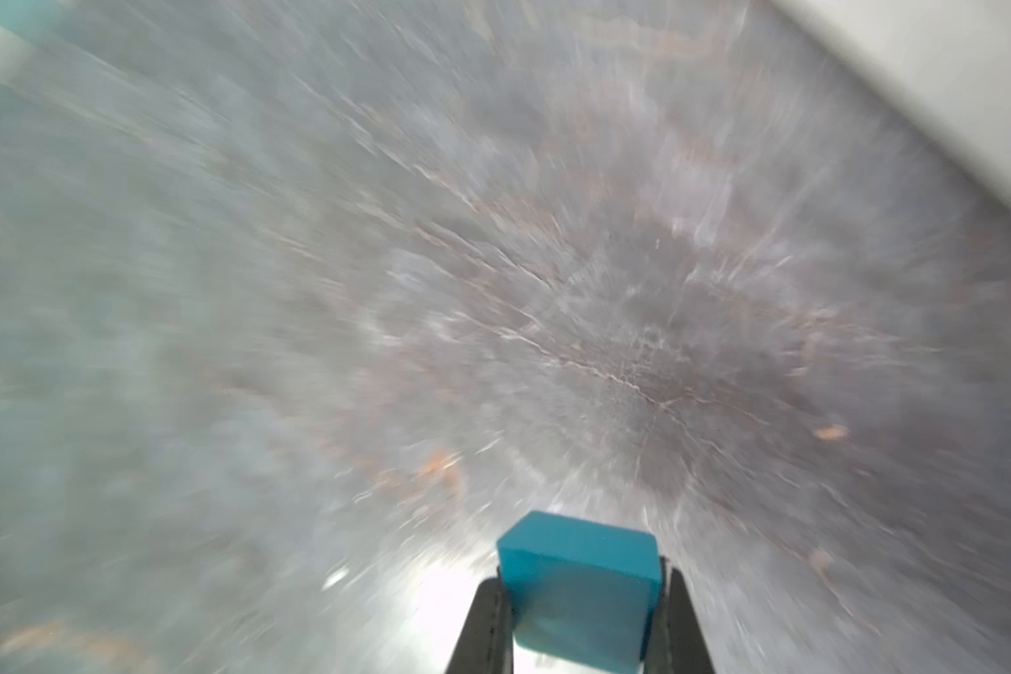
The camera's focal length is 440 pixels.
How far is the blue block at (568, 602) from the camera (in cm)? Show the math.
Actual size: about 2.5 cm
Opposite edges: (553, 656), (592, 522)
Apparent size = sqrt((592 - 553)^2 + (656 - 522)^2) = 140 px
Distance = focal length * actual size / apparent size = 440 * 2.5 / 140 = 7.9 cm
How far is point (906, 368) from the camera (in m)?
0.150
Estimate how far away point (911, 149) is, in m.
0.155
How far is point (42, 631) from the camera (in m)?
0.194
